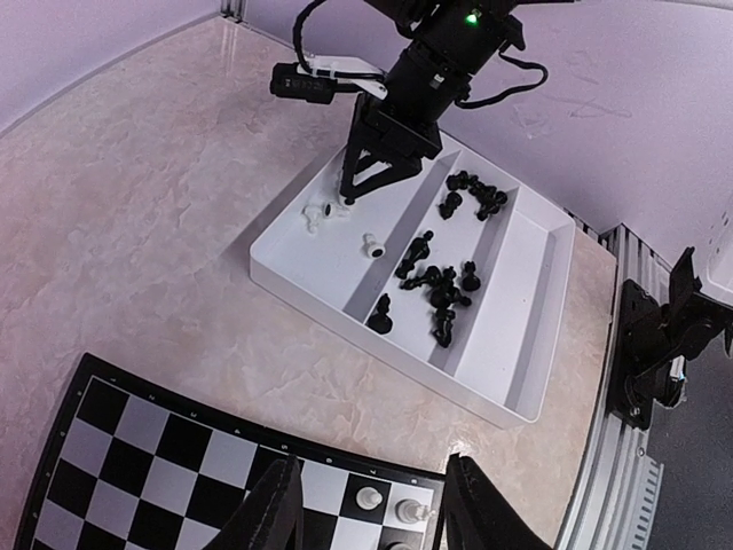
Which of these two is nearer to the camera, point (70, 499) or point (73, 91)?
point (70, 499)

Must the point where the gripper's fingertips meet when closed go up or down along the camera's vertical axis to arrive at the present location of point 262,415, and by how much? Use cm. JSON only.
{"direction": "down", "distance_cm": 4.9}

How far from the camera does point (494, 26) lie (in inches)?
9.69

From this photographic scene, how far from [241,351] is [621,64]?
1.735 ft

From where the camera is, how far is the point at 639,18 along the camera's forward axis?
33.5 cm

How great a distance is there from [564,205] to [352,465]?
505 millimetres

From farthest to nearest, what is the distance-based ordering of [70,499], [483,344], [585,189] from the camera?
[585,189] > [483,344] > [70,499]

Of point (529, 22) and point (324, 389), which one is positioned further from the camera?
point (529, 22)

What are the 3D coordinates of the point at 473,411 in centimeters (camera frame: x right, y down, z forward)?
(8.7, 11.2, 31.6)

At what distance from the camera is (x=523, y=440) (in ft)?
1.05

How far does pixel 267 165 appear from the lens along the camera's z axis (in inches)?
15.37

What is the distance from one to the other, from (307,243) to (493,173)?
0.24 metres

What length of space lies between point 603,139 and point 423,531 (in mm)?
516

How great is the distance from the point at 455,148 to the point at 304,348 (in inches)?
11.54

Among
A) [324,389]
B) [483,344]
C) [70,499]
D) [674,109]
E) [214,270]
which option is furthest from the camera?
[674,109]

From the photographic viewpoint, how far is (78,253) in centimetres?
28.5

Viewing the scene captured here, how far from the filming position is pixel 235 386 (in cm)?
27.7

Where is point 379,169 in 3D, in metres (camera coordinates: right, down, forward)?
(0.010, -0.100, 0.369)

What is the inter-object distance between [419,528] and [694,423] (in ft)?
1.37

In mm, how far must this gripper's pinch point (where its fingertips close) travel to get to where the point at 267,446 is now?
180

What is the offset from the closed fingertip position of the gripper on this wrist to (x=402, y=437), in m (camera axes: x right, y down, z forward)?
(0.025, 0.073, 0.200)

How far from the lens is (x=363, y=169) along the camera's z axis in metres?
0.34

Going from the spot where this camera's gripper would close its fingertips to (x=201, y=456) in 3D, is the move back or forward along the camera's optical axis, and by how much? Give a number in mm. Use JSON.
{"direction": "forward", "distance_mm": 137}

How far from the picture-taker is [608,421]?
1.165 feet

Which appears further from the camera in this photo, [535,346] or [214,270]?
[535,346]

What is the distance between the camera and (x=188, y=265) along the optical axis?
31.3cm

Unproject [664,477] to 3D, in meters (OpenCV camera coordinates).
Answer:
(0.338, 0.229, 0.335)
